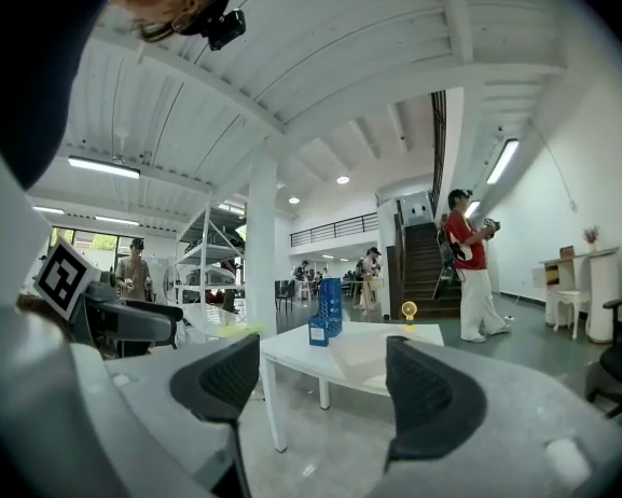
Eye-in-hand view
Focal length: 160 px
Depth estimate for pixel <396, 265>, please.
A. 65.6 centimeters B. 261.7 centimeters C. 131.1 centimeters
B
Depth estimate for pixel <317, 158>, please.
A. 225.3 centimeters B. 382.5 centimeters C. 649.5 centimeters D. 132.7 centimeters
C
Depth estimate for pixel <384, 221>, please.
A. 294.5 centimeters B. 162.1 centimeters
A
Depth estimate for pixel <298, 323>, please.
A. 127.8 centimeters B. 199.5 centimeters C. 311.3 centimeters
C
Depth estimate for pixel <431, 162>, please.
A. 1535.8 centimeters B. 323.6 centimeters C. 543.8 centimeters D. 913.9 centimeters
C
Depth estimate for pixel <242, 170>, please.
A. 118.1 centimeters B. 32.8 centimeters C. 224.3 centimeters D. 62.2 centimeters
C
